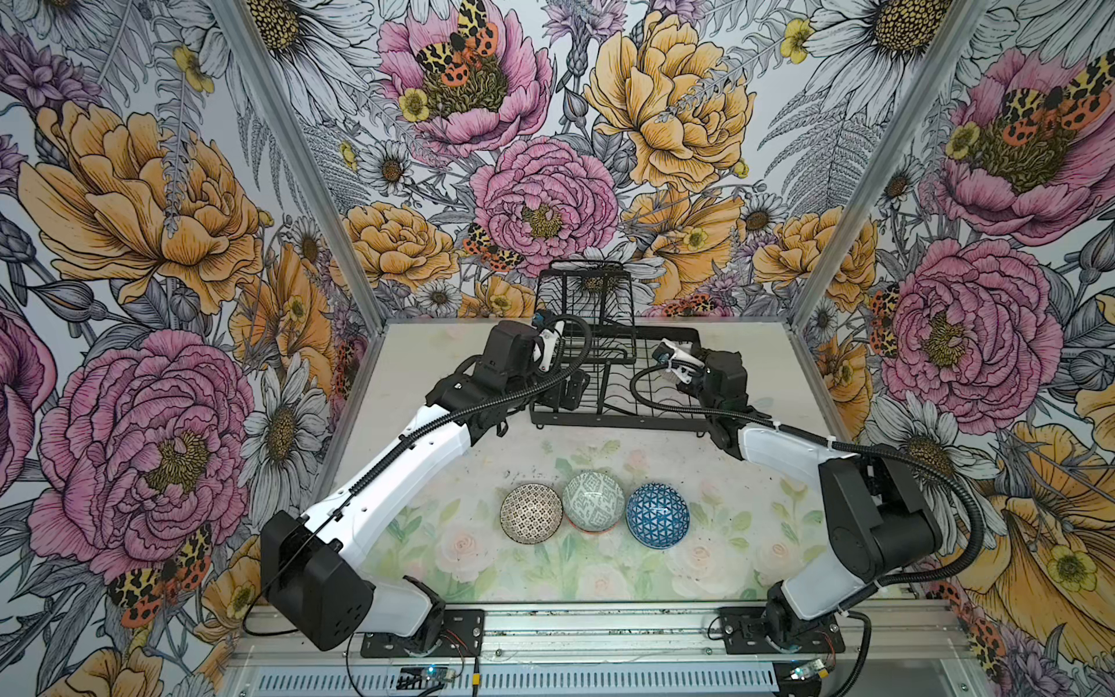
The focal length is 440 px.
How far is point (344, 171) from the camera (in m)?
0.95
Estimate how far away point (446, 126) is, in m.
0.88
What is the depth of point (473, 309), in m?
1.25
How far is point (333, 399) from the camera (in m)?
1.06
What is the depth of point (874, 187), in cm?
94.9
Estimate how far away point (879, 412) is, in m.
0.96
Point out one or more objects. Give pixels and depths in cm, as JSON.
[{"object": "blue triangle pattern bowl", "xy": [657, 516], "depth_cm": 85.6}, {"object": "green patterned bowl", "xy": [593, 502], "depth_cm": 88.0}, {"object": "brown lattice pattern bowl", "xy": [531, 513], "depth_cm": 87.9}]
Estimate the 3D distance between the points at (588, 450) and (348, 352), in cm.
66.7
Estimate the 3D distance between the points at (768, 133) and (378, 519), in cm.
97.4
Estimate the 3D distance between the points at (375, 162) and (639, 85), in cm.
56.0
